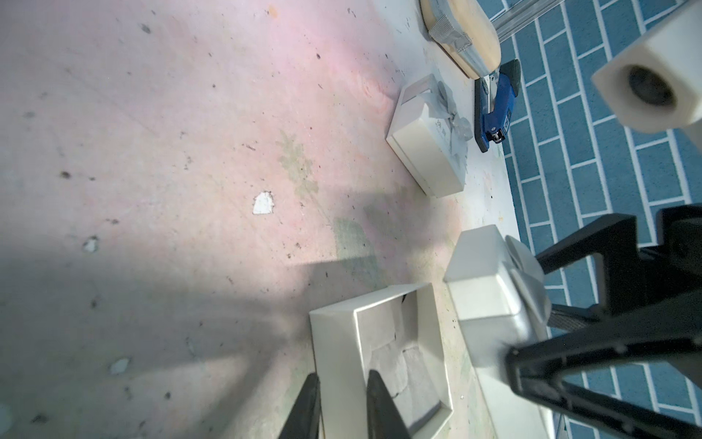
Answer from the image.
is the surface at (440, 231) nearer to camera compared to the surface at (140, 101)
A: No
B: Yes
A
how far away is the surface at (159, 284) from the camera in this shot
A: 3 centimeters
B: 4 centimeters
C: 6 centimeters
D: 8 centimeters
D
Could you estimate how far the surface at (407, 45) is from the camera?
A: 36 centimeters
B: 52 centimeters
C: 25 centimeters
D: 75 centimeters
C
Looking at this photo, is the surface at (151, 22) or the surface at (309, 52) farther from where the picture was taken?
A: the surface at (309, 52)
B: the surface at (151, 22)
A
